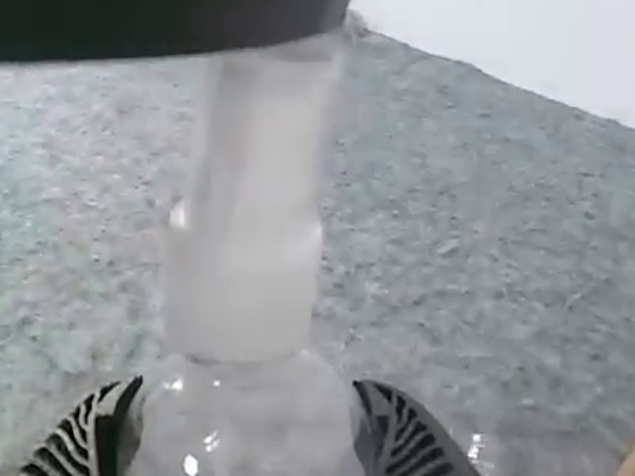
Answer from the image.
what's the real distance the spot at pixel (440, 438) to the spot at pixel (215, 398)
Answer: roughly 3.5 centimeters
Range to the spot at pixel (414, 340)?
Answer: roughly 27.9 centimeters
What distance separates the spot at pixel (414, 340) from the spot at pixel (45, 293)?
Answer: roughly 15.5 centimeters
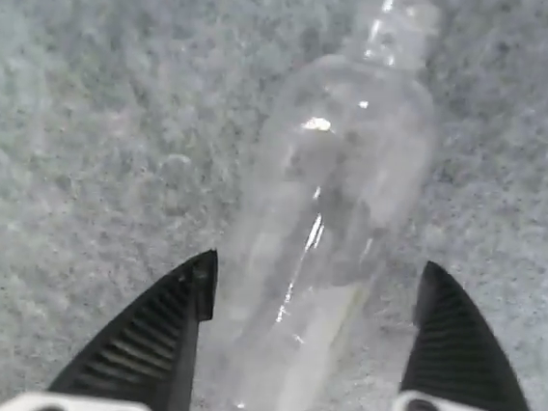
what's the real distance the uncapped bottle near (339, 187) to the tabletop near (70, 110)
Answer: roughly 8.4 centimeters
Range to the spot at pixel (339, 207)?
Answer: roughly 13.3 centimeters
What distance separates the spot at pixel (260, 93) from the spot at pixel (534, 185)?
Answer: roughly 9.3 centimeters
